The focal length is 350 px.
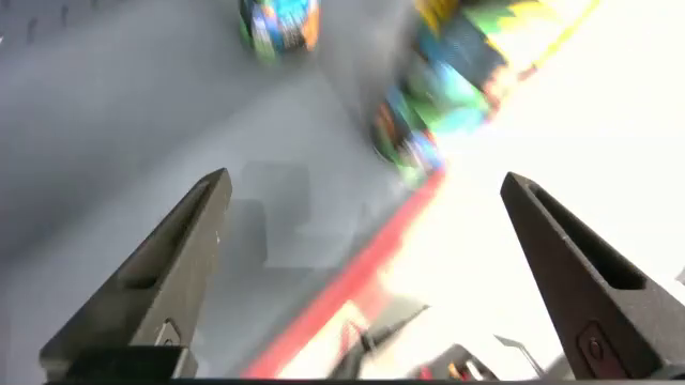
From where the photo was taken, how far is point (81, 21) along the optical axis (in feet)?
0.92

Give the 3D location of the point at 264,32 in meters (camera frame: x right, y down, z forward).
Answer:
(-0.062, -0.130, 0.266)

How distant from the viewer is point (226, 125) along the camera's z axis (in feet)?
0.86

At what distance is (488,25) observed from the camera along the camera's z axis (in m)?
0.16

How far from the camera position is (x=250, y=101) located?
0.899ft

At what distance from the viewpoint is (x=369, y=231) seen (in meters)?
0.25

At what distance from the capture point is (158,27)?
0.30 metres

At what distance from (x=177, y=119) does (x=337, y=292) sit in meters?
0.17

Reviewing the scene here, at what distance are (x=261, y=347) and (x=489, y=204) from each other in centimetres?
20.7

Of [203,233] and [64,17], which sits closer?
[203,233]

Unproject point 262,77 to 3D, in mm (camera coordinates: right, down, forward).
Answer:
(-68, -102, 285)

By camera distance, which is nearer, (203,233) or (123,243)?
(203,233)

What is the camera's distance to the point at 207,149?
25.2 cm

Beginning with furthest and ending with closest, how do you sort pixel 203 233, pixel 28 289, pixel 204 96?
1. pixel 204 96
2. pixel 28 289
3. pixel 203 233

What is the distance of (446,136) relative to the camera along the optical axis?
0.22 m

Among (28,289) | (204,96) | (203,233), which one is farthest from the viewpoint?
(204,96)

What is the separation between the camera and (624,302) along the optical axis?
0.232 ft

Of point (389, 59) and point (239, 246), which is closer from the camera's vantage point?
point (239, 246)

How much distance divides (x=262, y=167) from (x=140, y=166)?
84mm

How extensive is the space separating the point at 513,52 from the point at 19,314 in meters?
0.30

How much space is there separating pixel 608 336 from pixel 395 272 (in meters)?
0.18

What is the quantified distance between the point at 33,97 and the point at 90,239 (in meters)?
0.13

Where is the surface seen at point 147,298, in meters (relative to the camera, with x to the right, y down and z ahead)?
(-0.041, 0.020, 0.071)
